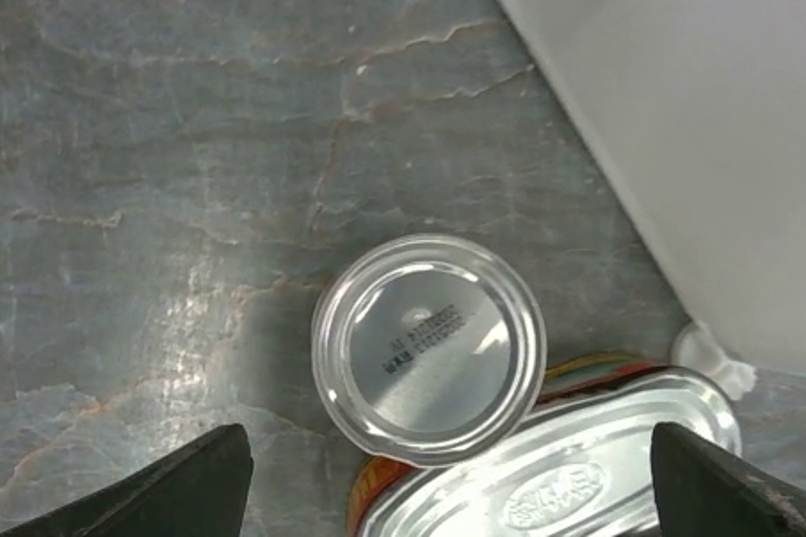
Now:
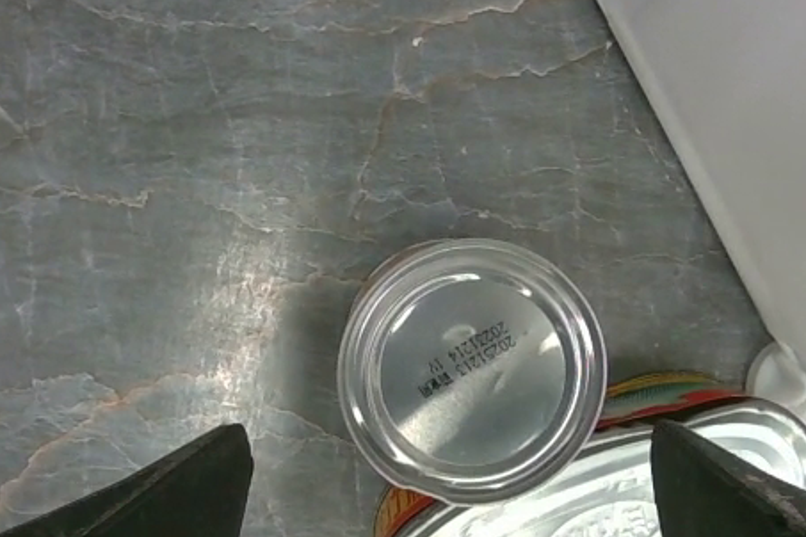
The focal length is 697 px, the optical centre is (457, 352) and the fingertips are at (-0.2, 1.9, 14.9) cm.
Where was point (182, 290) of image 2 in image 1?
[156, 301]
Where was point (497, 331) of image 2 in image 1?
[449, 313]
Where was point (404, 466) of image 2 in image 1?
[376, 437]
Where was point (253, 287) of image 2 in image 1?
[223, 295]
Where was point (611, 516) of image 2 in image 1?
[559, 479]
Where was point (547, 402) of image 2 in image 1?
[496, 372]
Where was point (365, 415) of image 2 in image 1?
[338, 392]
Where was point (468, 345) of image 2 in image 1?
[425, 326]
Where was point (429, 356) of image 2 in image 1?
[392, 337]
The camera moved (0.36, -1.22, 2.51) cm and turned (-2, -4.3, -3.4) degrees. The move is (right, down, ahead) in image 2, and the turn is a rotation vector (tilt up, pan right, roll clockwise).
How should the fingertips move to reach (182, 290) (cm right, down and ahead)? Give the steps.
Same point in image 1: (156, 301)
Lens distortion: small
Without the rotation = (156, 301) rotated by (2, 4.3, 3.4) degrees = (219, 262)
Disparity in x = 219 - 182 = 37 px
Pixels from centre = 219 - 457 = -238 px
Depth = (focal length × move right - pixels from centre × move ahead) / disparity = (697 × 0.36 - (-238) × 2.51) / 37 = (250.92 - (-597.38)) / 37 = 848.3 / 37 = 22.9 cm
Right of the camera = (x - centre x) × depth / focal length = (182 - 457) × 22.9 / 697 = -9.0 cm
Down from the camera = (y - centre y) × depth / focal length = (290 - 352) × 22.9 / 697 = -2.0 cm
From the fingertips = (right, down, depth) - fingertips = (-9.0, -2.0, 22.9) - (-0.2, 1.9, 14.9) = (-8.8, -3.9, 8.0) cm
Between the fingers? no
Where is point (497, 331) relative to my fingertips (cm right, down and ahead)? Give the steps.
Same point in image 1: (449, 313)
Lens distortion: small
Without the rotation = (449, 313) rotated by (2, 4.3, 3.4) degrees = (504, 290)
Disparity in y = 290 - 331 = -41 px
Pixels from centre = 290 - 352 = -62 px
Depth = (focal length × move down - pixels from centre × move ahead) / disparity = (697 × (-1.22) - (-62) × 2.51) / (-41) = (-850.34 - (-155.62)) / (-41) = -694.72 / (-41) = 16.9 cm
Right of the camera = (x - centre x) × depth / focal length = (497 - 457) × 16.9 / 697 = 1.0 cm
Down from the camera = (y - centre y) × depth / focal length = (331 - 352) × 16.9 / 697 = -0.5 cm
From the fingertips = (right, down, depth) - fingertips = (1.0, -0.5, 16.9) - (-0.2, 1.9, 14.9) = (1.2, -2.4, 2.0) cm
Between the fingers? no
